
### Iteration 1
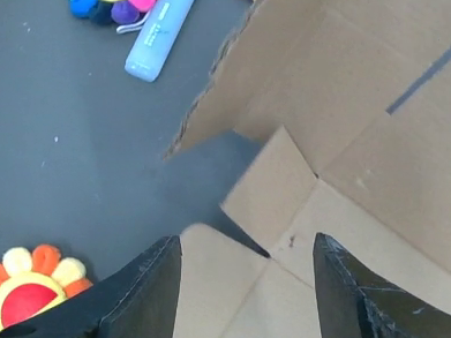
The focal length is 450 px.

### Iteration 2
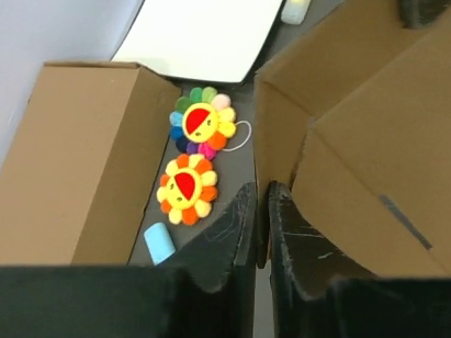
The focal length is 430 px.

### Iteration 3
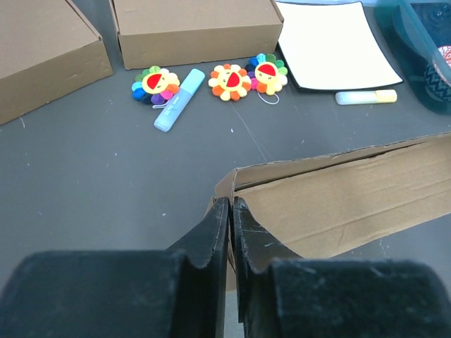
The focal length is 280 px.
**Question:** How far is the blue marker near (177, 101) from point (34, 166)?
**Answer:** 20.5 centimeters.

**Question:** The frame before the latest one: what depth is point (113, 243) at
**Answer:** 43.4 centimeters.

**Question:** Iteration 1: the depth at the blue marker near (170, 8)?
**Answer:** 32.4 centimeters.

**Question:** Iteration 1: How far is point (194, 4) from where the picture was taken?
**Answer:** 34.5 centimeters.

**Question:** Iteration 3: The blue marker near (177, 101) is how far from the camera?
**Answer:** 40.2 centimeters.

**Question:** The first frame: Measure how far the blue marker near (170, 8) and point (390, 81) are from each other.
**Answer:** 17.2 centimeters.

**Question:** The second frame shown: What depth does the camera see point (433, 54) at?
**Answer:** 15.5 centimeters.

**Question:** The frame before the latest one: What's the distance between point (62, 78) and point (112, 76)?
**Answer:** 8.9 centimeters.

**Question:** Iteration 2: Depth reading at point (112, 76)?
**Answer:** 45.3 centimeters.

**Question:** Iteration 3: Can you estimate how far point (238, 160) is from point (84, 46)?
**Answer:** 25.4 centimeters.

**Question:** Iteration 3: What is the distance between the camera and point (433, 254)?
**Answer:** 39.2 centimeters.

